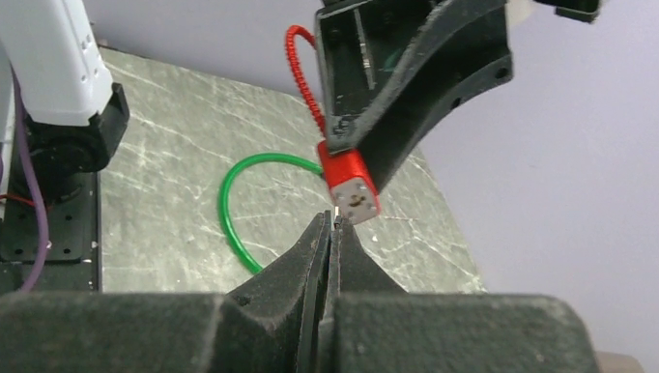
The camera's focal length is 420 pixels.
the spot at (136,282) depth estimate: 486 mm.
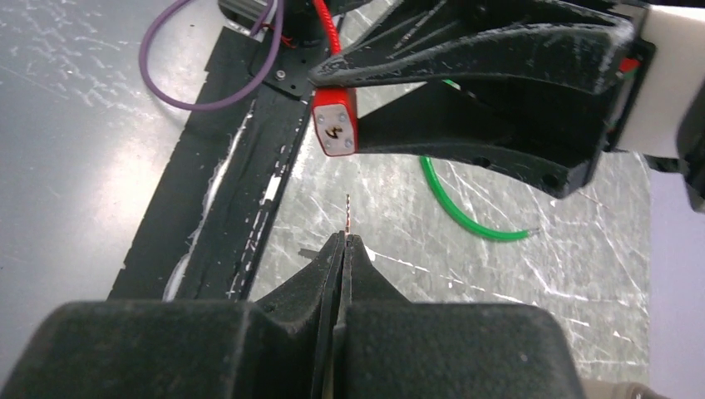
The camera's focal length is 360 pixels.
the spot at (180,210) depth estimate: 375 mm.
